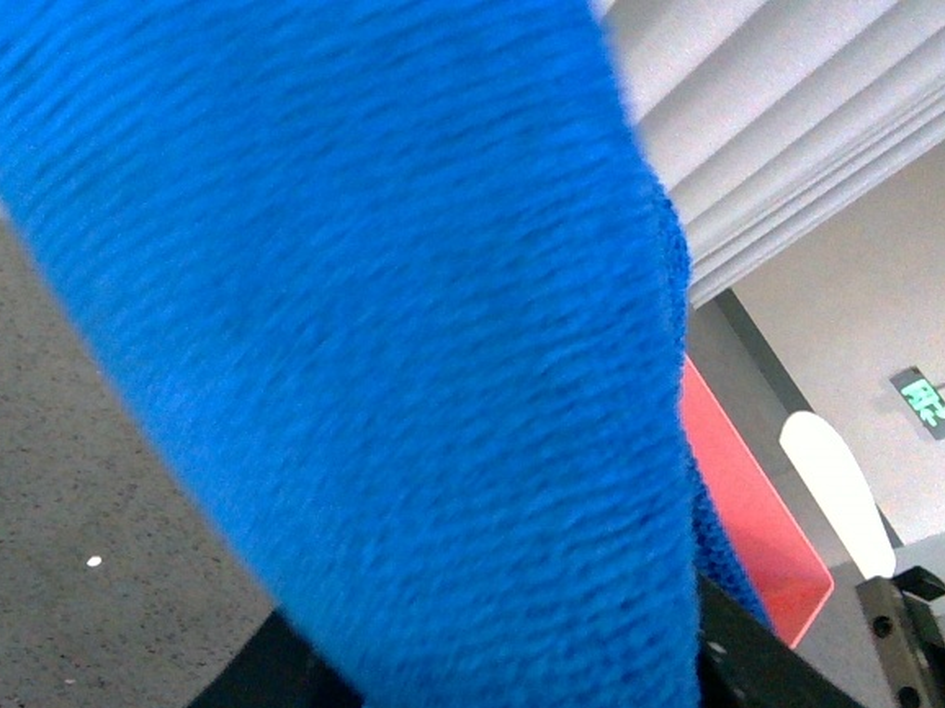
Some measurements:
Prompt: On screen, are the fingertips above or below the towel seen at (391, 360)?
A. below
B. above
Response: A. below

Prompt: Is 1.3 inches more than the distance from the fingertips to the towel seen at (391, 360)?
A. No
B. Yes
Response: A. No

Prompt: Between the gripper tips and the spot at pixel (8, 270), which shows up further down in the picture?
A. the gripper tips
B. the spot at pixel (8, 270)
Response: A. the gripper tips

